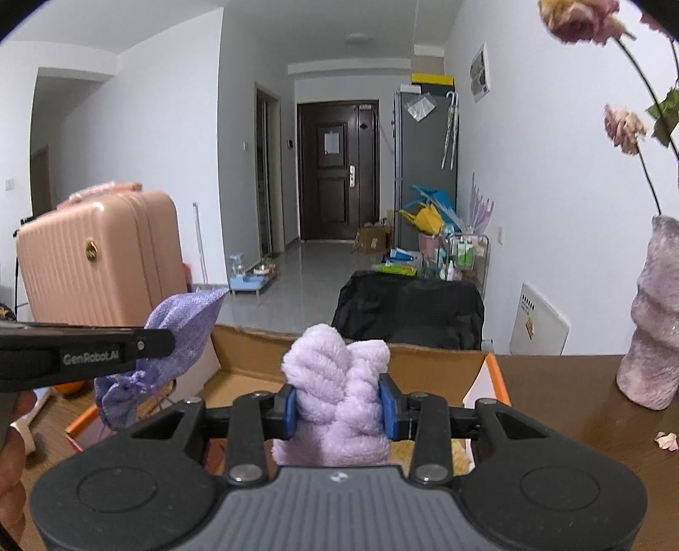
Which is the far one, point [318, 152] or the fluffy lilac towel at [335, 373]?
Point [318, 152] is more distant.
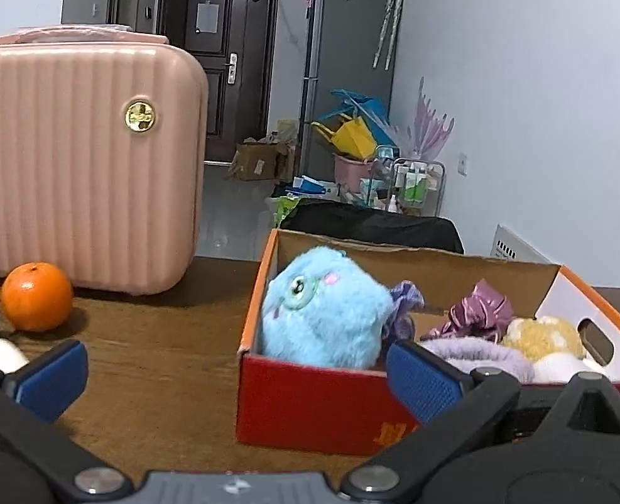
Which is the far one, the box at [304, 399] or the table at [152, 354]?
The table is more distant.
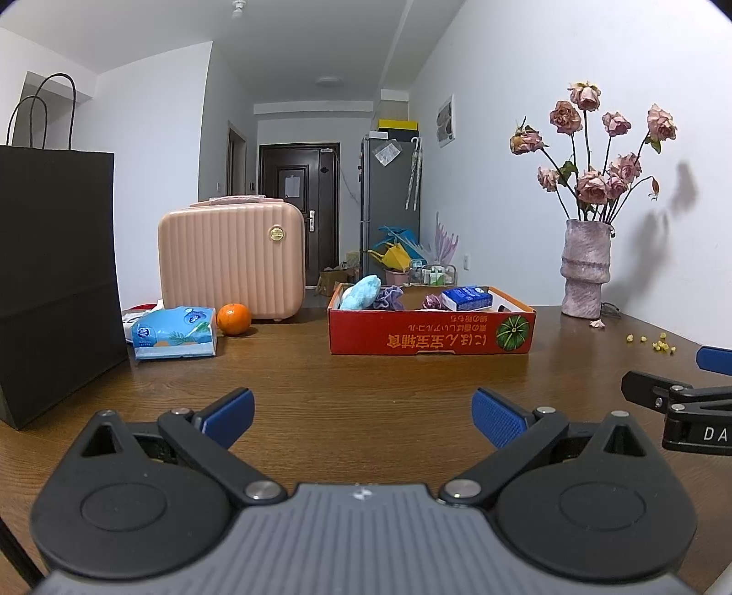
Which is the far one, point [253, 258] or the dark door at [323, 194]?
The dark door at [323, 194] is more distant.
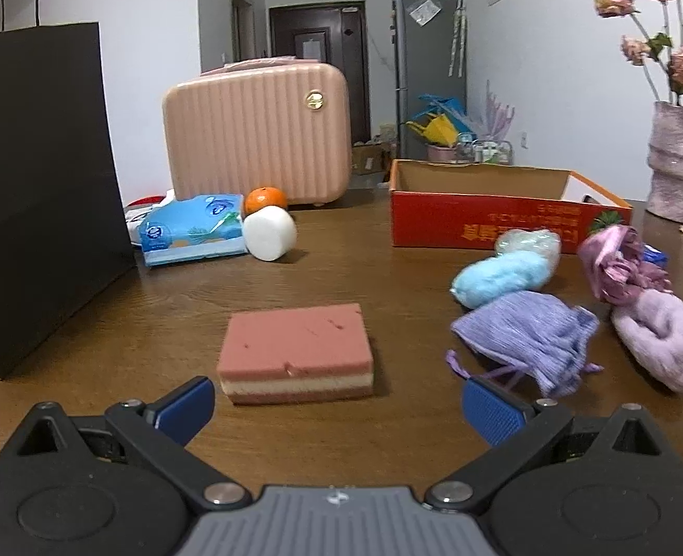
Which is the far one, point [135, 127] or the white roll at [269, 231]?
Point [135, 127] is more distant.
